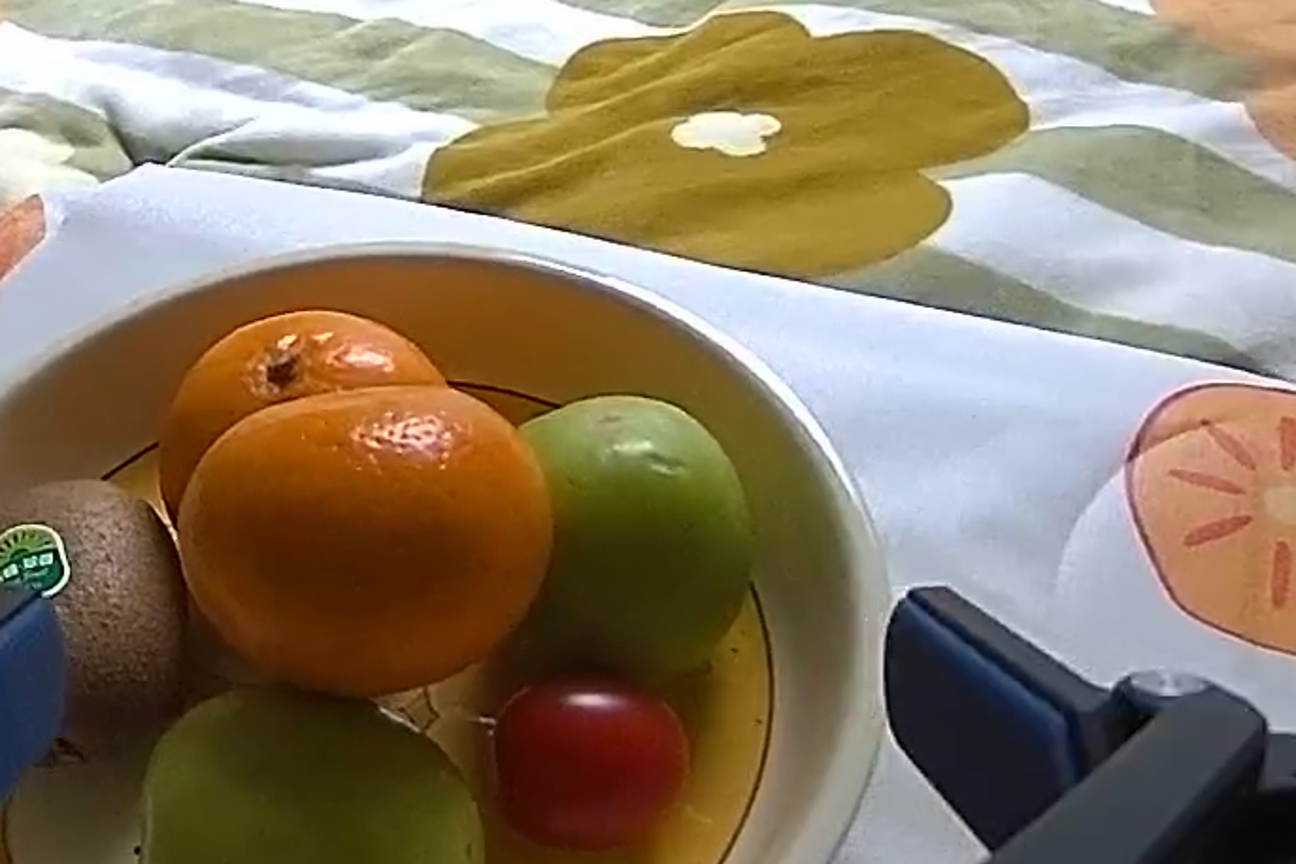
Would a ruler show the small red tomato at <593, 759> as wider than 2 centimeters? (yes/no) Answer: yes
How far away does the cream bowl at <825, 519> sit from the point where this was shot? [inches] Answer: 9.9 inches
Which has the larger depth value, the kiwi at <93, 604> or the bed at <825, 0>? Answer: the bed
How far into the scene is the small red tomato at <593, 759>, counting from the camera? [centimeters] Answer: 22.2 centimeters
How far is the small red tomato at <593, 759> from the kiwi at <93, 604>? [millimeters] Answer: 93 millimeters
